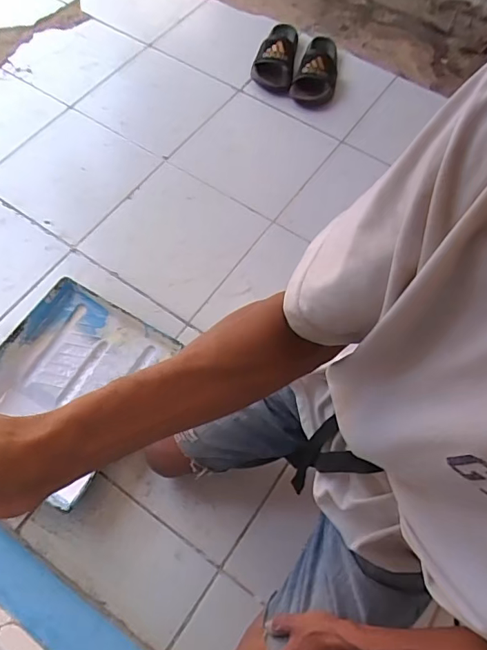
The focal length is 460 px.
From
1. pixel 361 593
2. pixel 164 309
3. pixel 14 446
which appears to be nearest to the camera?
pixel 14 446

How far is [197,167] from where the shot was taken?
1147 millimetres

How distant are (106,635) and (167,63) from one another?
135.4cm

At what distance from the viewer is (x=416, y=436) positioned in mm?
316

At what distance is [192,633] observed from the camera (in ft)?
2.403

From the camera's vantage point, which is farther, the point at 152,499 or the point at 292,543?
the point at 152,499

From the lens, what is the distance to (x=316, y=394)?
560 millimetres

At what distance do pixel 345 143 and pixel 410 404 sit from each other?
1.018 m

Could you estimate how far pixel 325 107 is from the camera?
1.186m

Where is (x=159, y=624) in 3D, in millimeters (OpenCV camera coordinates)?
(-134, 479, 738)

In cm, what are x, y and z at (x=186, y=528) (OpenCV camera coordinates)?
(-9.7, 34.9, 79.0)

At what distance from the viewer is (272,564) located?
75.0 centimetres

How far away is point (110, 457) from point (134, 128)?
1154mm

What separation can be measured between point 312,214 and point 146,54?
700 millimetres

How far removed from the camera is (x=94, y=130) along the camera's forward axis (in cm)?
119.2

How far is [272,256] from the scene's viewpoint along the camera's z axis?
3.340ft

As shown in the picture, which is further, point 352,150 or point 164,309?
point 352,150

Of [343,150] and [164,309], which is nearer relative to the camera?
[164,309]

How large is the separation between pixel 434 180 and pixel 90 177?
3.619 feet

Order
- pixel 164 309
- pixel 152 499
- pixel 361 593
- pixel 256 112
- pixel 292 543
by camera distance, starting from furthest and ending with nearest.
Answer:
pixel 256 112, pixel 164 309, pixel 152 499, pixel 292 543, pixel 361 593

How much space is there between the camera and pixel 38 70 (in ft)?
4.295

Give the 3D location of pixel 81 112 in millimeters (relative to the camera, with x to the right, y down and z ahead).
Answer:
(-431, -563, 1227)

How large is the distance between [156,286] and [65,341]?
0.707ft
